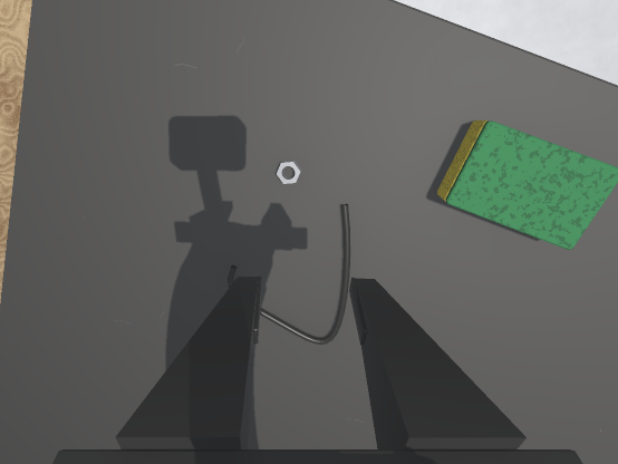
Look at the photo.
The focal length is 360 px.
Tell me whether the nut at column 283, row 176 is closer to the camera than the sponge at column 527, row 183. No
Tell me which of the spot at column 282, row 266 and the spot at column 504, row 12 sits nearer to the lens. The spot at column 282, row 266
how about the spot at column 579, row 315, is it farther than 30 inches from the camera No
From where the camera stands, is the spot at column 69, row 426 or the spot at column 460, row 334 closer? The spot at column 460, row 334
